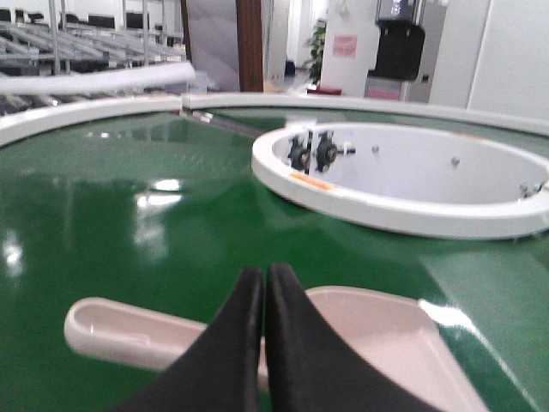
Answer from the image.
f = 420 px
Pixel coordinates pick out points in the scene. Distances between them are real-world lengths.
The segment joining the spot at (33, 344) and the spot at (196, 55) has a length of 208.7 centimetres.
The camera's distance to the spot at (268, 232) is greater than its distance to the spot at (202, 311) by 16.6 centimetres.
The depth of the spot at (73, 249) exceeds that of the spot at (33, 344) by 14.8 centimetres.
In camera coordinates, the spot at (196, 55) has a depth of 225.2 centimetres.
Comparing the spot at (70, 122) and the spot at (117, 379), the smaller distance from the camera belongs to the spot at (117, 379).
The real-world distance between the spot at (268, 232) and the spot at (117, 379) is approximately 28.8 centimetres.
The spot at (70, 122) lies at a distance from the spot at (202, 311) of about 83.2 centimetres.
